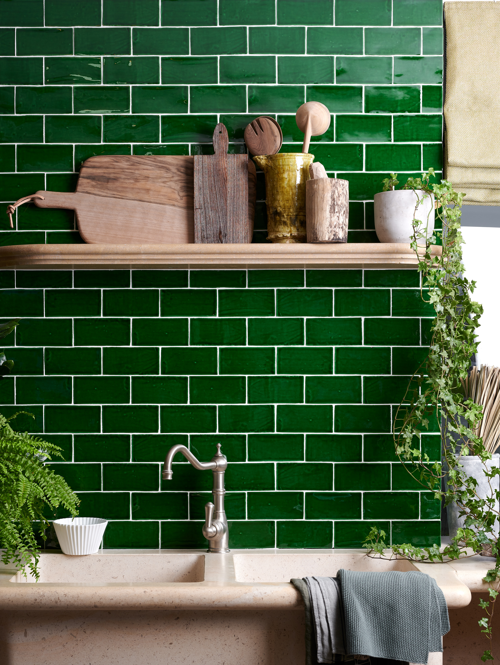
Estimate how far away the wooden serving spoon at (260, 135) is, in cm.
169.1
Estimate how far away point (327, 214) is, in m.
1.571
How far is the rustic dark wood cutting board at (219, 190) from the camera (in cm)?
171.3
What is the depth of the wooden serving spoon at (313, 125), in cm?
166.7
